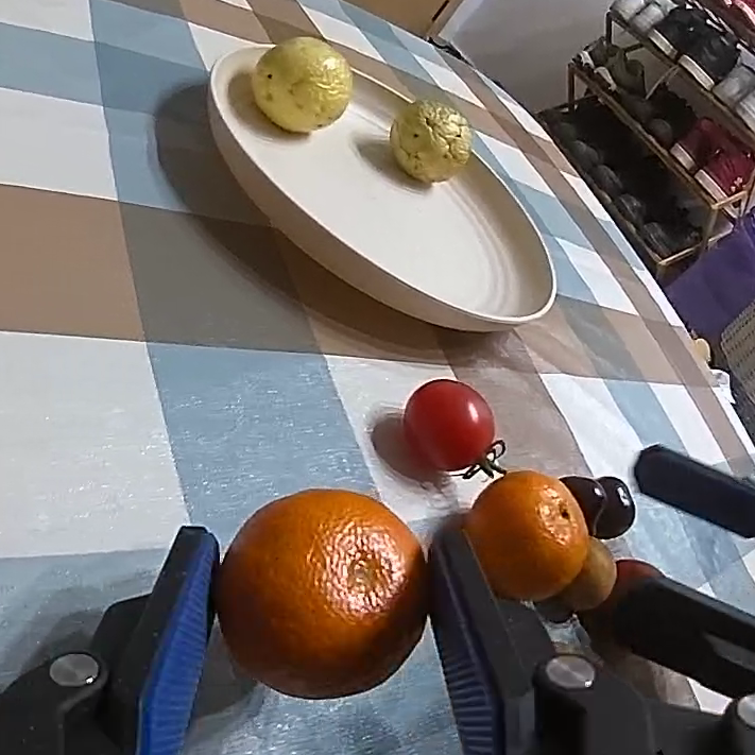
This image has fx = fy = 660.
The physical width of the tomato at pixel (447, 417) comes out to 3.4cm.
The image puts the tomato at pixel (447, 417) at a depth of 23.3cm.
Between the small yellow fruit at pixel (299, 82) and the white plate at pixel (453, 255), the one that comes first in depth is the small yellow fruit.
